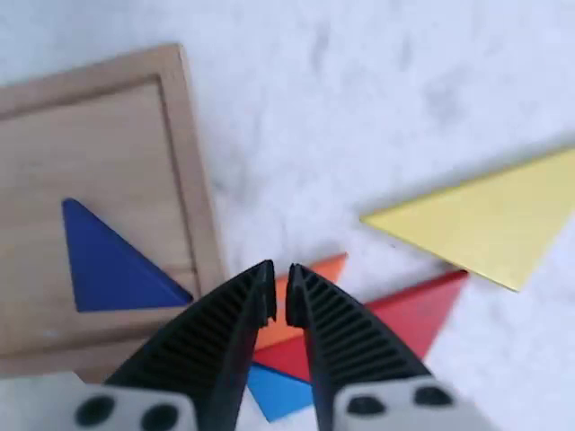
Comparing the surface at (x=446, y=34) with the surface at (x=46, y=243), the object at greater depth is the surface at (x=46, y=243).
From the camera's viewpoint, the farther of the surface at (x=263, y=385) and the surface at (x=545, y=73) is the surface at (x=263, y=385).
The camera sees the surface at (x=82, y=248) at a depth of 16.3 centimetres.
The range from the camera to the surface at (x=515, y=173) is 15.0 centimetres.
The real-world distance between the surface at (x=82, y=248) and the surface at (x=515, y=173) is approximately 17.0 centimetres.
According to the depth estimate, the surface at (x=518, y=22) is 14.3 centimetres from the camera.
